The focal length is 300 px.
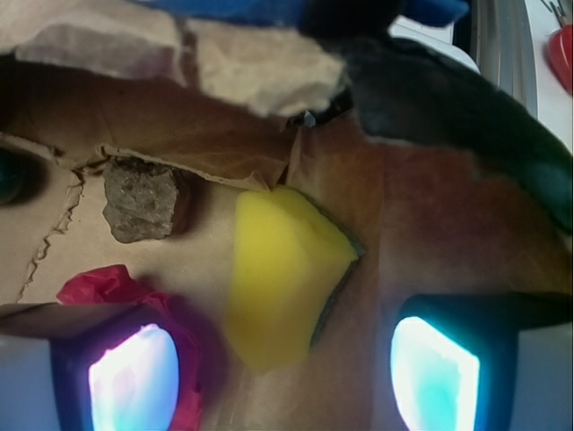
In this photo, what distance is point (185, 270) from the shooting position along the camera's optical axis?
12.7 cm

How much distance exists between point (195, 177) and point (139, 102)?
5.0cm

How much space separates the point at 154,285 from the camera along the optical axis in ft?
0.408

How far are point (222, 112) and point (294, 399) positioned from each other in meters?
0.133

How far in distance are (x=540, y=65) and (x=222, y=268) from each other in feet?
0.972

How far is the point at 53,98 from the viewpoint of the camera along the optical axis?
137 millimetres

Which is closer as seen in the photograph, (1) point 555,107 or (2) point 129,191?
(2) point 129,191

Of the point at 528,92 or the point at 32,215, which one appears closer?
the point at 32,215

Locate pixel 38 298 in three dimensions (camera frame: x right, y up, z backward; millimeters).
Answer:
(-100, -34, -119)

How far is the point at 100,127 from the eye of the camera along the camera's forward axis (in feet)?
0.451

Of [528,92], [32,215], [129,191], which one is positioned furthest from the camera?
[528,92]

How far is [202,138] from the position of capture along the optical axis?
139 millimetres

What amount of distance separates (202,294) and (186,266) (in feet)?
0.046

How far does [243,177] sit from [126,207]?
43 millimetres

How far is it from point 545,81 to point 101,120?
31.8 cm

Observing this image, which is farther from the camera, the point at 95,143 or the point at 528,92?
the point at 528,92

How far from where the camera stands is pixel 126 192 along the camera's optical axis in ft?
0.328

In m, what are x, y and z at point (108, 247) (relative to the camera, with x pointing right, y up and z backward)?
(-0.071, -0.012, -0.126)

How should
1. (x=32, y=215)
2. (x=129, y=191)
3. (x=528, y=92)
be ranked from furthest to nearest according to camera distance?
1. (x=528, y=92)
2. (x=32, y=215)
3. (x=129, y=191)

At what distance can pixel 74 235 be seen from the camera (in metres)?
0.126

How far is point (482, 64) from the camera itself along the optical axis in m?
0.180

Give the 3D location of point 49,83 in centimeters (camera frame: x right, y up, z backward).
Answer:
(-11.2, 6.9, -13.8)

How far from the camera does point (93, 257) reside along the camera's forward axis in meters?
0.125
